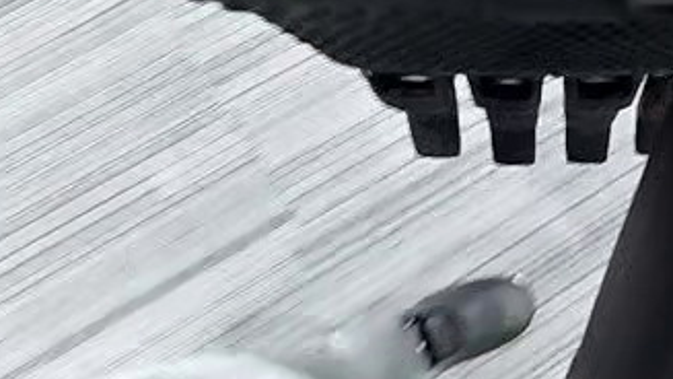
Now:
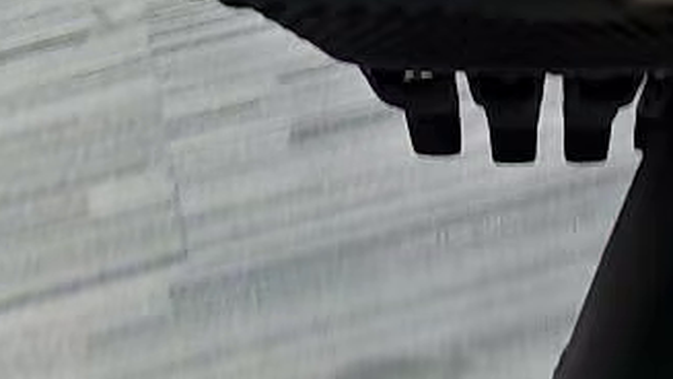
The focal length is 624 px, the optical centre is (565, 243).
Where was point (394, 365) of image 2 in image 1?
[575, 253]
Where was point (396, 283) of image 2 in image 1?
[549, 177]
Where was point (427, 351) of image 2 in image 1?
[600, 231]
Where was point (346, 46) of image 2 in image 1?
on the gripper
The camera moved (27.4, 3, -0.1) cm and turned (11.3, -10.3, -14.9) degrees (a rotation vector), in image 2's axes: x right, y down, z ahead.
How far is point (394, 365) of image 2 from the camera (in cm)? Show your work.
In image 1: (575, 253)
Lens distortion: small
With the camera's turn undone = (575, 253) rotated by (-11.3, 10.3, 14.9) degrees = (670, 396)
Parallax in x = 670 - 394 = 276 px
Pixels from centre = 670 - 565 = 105 px
Depth = (focal length * move right - pixels from centre * move ahead) / parallax = (624 * 27.4 - 105 * (-0.1)) / 276 = (17097.6 - (-10.5)) / 276 = 17108.1 / 276 = 62.0 cm
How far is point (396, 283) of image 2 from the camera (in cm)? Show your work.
In image 1: (549, 177)
Lens distortion: small
With the camera's turn undone = (549, 177) rotated by (-11.3, 10.3, 14.9) degrees = (663, 312)
Parallax in x = 663 - 396 = 267 px
Pixels from centre = 663 - 565 = 98 px
Depth = (focal length * move right - pixels from centre * move ahead) / parallax = (624 * 27.4 - 98 * (-0.1)) / 267 = (17097.6 - (-9.8)) / 267 = 17107.4 / 267 = 64.1 cm
